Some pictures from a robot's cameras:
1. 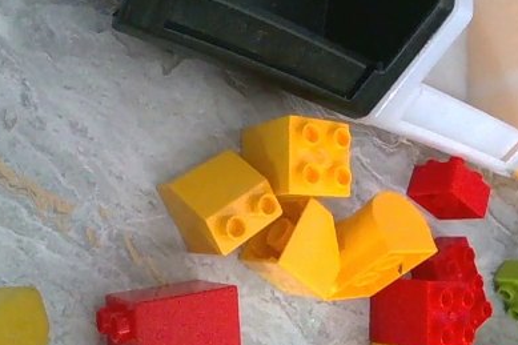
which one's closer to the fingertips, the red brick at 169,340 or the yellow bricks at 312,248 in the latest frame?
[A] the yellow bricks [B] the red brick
B

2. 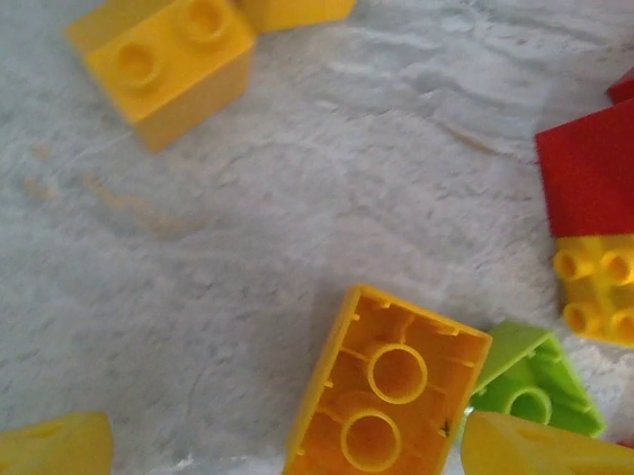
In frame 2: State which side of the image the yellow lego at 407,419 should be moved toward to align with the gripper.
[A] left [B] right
A

